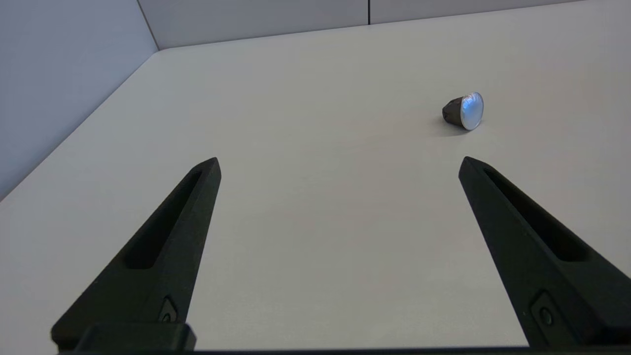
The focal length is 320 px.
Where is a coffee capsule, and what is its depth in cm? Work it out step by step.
Location: (466, 111)
Edge pixels: (459, 97), (470, 130)
Apparent span = √((470 − 459)² + (130 − 97)²) = 35 px
True span ≈ 3.4 cm
Depth = focal length × true span / apparent span = 320 × 3.4 / 35 = 31.1 cm
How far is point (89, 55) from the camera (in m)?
0.449
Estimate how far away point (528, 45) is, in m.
0.439
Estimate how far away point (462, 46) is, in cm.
46.3
